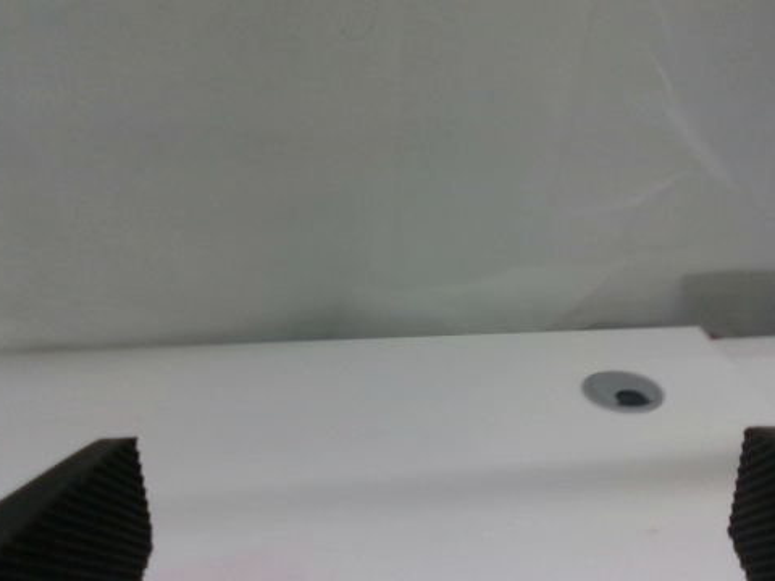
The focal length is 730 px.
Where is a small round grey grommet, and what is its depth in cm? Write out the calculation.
Location: (627, 392)
Edge pixels: (583, 392), (661, 392)
Size in pixels = 661 − 583 = 78 px
Actual size ≈ 5.7 cm
Depth = focal length × actual size ÷ size in pixels = 730 × 5.7 ÷ 78 = 53.3 cm
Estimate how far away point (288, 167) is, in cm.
56.3
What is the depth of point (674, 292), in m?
0.68
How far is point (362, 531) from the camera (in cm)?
38.0
